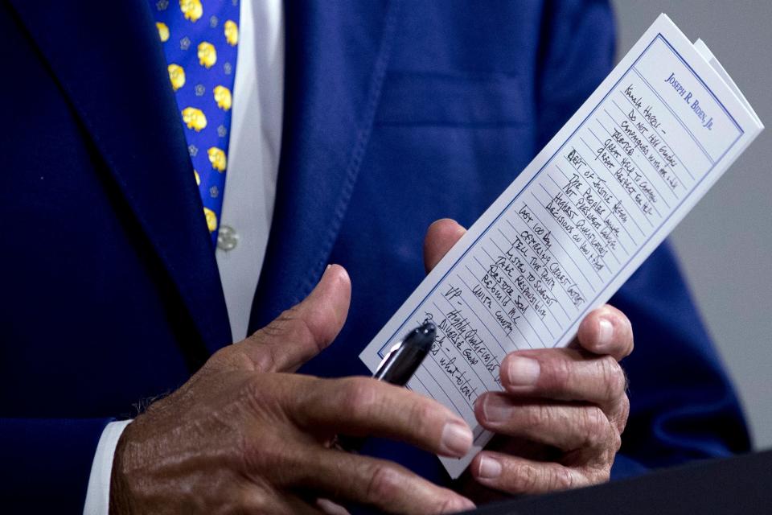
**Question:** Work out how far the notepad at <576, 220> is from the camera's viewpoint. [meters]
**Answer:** ~0.626 meters

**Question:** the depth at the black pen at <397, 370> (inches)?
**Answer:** ~23.3 inches

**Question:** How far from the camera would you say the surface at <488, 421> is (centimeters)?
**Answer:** ~62.7 centimeters

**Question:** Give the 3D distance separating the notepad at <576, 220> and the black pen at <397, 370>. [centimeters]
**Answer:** ~11.0 centimeters

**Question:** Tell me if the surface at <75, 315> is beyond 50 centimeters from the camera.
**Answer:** yes

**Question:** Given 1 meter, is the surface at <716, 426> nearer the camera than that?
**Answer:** yes

